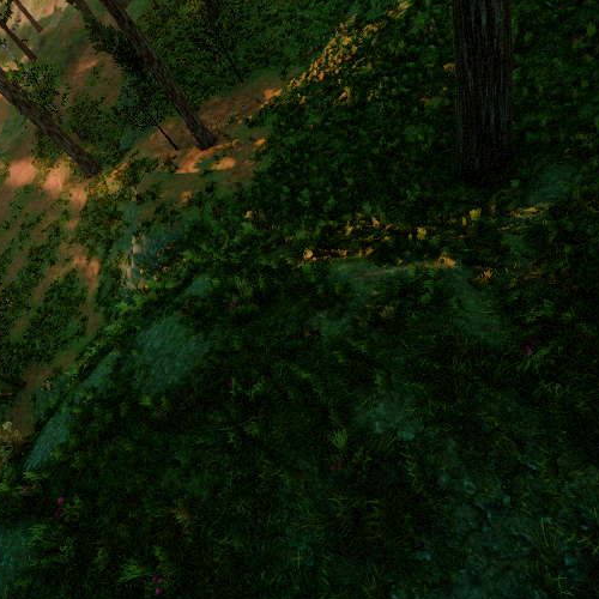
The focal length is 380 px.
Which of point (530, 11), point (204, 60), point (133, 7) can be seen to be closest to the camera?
point (530, 11)

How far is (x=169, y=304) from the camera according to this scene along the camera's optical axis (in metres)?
6.97

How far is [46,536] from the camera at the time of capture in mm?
3783

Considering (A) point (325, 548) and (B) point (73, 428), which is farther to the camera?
(B) point (73, 428)

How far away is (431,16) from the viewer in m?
11.7

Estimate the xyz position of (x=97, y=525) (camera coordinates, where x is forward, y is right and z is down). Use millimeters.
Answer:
(3934, -2216, 2477)

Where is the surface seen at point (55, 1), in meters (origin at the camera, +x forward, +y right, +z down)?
(45.14, -29.14, -35.36)

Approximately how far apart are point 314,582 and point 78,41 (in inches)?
1740

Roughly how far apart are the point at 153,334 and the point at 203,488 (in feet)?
10.5

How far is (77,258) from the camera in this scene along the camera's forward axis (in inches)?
825

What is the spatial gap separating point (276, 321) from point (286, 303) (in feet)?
1.33

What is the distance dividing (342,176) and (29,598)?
35.6ft

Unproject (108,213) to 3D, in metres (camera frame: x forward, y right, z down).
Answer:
(20.64, -10.60, -4.71)

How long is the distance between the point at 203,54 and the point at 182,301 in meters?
19.9

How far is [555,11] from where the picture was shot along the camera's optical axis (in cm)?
924

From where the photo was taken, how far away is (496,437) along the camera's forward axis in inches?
129

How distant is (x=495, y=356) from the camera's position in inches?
161

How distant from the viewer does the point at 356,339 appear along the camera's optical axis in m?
4.52

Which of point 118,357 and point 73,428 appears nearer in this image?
point 73,428

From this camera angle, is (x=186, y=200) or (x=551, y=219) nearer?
(x=551, y=219)

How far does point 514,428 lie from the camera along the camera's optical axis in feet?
10.8

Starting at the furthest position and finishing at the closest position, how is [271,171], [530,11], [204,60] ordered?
[204,60] > [271,171] > [530,11]

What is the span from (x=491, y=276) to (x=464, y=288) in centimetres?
44
